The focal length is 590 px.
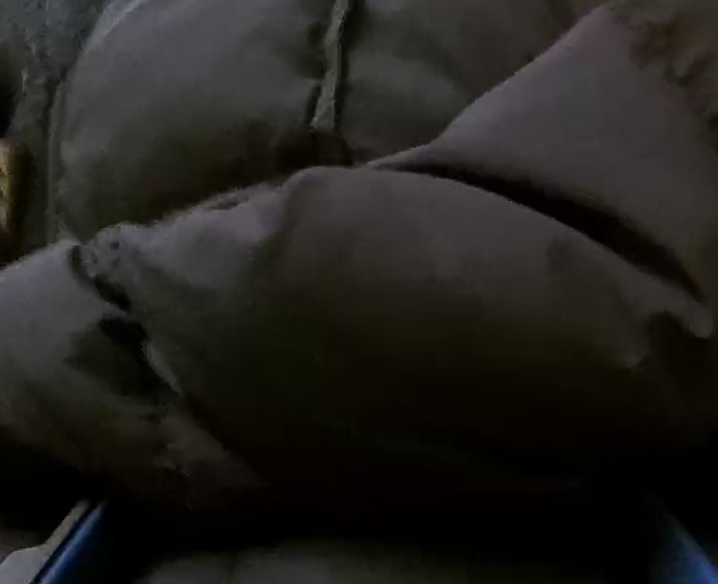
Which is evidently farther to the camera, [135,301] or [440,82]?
[440,82]

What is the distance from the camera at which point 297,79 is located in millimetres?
151

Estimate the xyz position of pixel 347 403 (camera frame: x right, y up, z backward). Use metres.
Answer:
(-0.002, -0.016, -0.086)

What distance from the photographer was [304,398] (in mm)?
87

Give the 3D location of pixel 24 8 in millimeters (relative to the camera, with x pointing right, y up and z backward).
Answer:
(-158, 134, -220)

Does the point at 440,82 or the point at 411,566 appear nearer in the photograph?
the point at 411,566

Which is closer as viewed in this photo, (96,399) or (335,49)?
(96,399)

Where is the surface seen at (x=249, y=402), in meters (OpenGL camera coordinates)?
(-0.017, -0.017, -0.089)

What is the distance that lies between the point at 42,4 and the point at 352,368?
0.244 m

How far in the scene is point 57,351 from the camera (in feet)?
0.297

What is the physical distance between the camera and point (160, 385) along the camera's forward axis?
0.310 feet

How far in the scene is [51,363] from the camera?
0.090 meters

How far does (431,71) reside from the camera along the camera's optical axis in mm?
142

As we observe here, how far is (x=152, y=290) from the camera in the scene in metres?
0.089

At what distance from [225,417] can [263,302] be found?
2.1 cm

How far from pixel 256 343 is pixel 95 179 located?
117 mm

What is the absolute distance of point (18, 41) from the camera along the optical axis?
0.710ft

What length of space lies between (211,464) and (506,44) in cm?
11.8

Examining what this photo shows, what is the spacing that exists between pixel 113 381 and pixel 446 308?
56 mm

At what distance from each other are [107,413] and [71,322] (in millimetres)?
17

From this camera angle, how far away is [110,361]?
9.2cm
